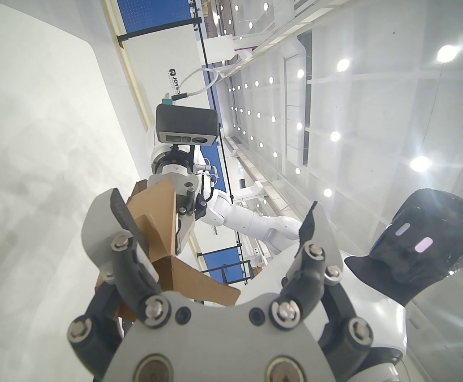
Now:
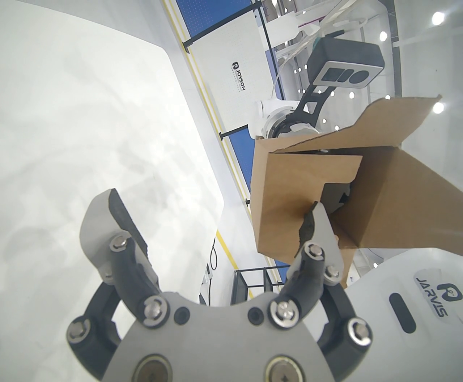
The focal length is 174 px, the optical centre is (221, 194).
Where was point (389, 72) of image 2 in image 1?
[301, 104]
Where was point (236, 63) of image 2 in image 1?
[173, 70]
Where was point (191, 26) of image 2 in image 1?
[129, 22]
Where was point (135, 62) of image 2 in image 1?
[51, 58]
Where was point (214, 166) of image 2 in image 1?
[145, 170]
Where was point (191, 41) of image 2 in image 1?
[126, 36]
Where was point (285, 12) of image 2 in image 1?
[225, 33]
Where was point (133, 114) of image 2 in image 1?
[40, 113]
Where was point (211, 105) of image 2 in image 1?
[145, 106]
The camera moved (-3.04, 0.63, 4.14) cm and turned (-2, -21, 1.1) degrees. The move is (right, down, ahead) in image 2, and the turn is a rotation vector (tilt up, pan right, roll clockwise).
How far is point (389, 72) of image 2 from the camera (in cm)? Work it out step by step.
Match in image 1: (301, 104)
Lens distortion: too large to triangulate
Depth ≈ 334.7 cm
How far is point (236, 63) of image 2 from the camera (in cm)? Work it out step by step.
Match in image 1: (173, 70)
Lens distortion: small
Corrected for the turn = (173, 70) rotated by (2, 21, -1.1) degrees = (235, 65)
Parallax in y = 65 − 63 = 2 px, too small to triangulate
Depth ≈ 242.6 cm
